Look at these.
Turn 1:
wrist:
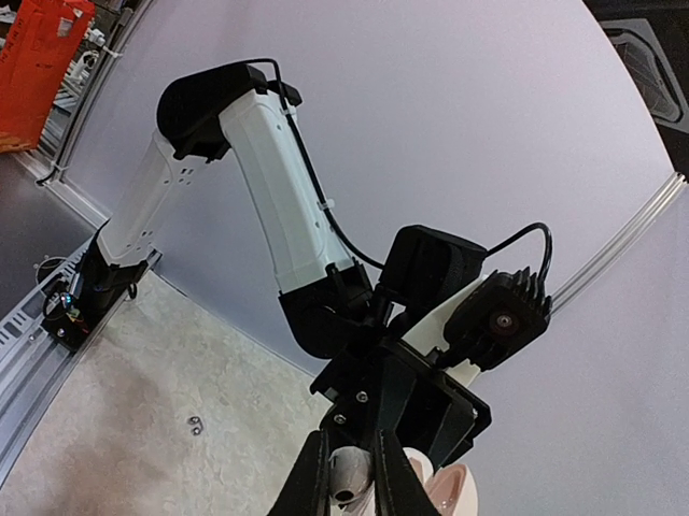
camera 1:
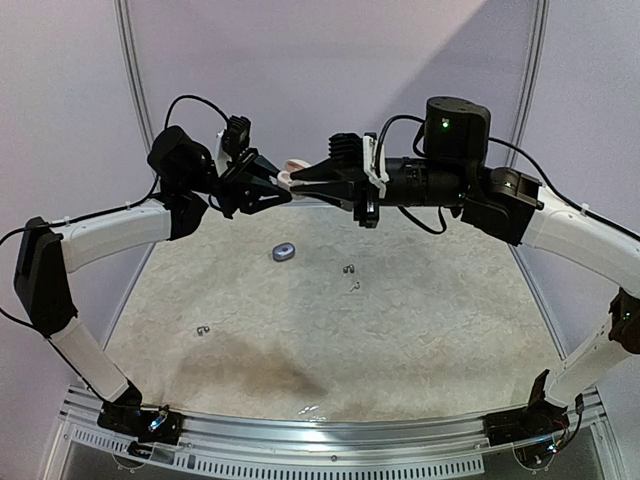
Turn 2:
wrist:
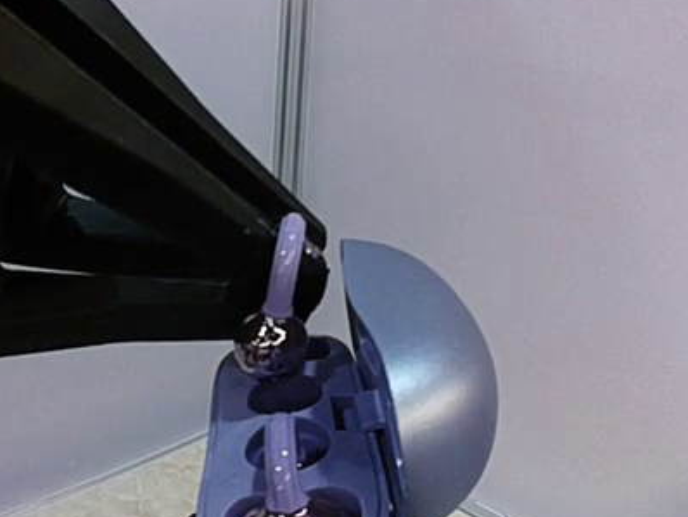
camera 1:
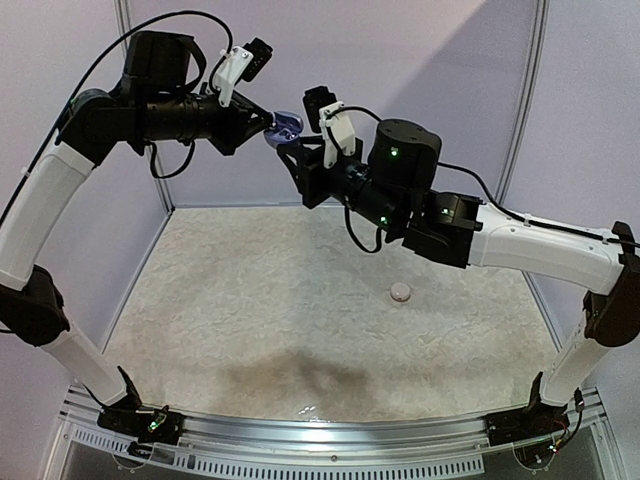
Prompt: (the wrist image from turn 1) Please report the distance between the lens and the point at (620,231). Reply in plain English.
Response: The camera is separated from the point at (620,231) by 26.6 inches.

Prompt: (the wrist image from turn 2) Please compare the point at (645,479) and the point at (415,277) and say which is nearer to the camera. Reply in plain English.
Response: In the depth comparison of the point at (645,479) and the point at (415,277), the closer one is the point at (415,277).

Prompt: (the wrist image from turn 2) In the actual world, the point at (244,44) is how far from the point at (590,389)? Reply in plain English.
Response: A straight line from the point at (244,44) to the point at (590,389) would be 22.5 inches long.

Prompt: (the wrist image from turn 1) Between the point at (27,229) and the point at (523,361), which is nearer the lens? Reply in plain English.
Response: Looking at the point at (523,361) and the point at (27,229), the camera sits closer to the point at (27,229).

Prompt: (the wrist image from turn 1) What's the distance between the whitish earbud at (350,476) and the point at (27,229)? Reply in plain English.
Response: In the real scene, the whitish earbud at (350,476) and the point at (27,229) are separated by 26.8 inches, point to point.

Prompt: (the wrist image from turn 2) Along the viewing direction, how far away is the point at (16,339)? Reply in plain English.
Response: From where the picture was taken, the point at (16,339) is about 3.7 inches away.

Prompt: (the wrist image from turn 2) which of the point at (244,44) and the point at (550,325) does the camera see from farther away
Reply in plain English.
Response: When the point at (244,44) and the point at (550,325) are compared by camera distance, the farther is the point at (244,44).

